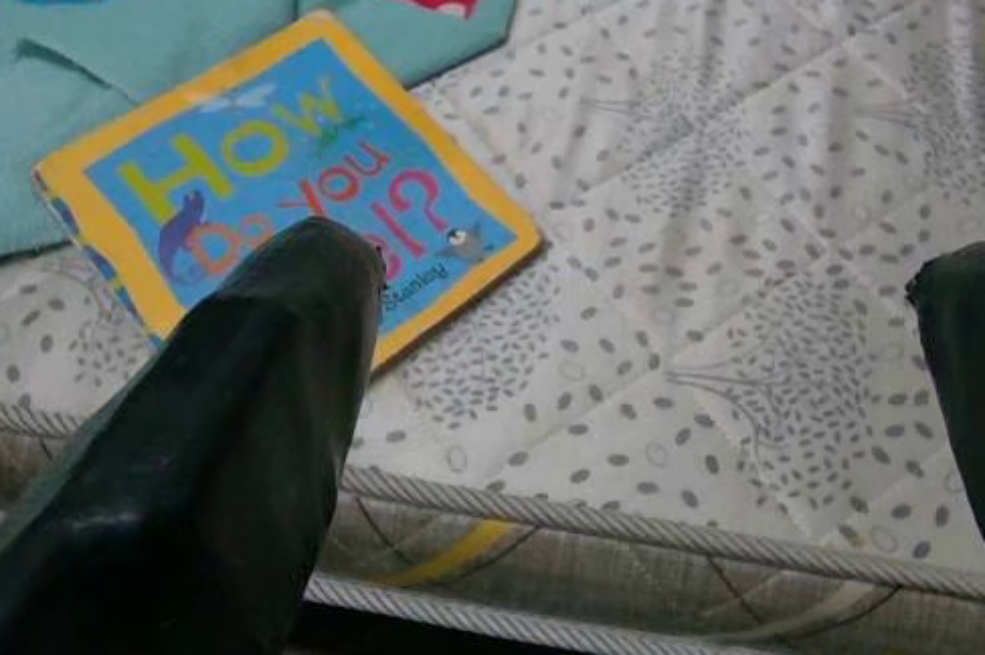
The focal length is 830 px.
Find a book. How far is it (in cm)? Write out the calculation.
Location: (300, 128)
Edge pixels: (140, 316), (422, 108)
Apparent size = sqrt((422 - 140)^2 + (316 - 108)^2) = 350 px
Real size ≈ 15.9 cm
Depth = focal length * real size / apparent size = 830 * 15.9 / 350 = 37.7 cm
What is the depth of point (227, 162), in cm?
39.3
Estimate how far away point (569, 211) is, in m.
0.401
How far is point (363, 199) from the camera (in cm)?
39.0
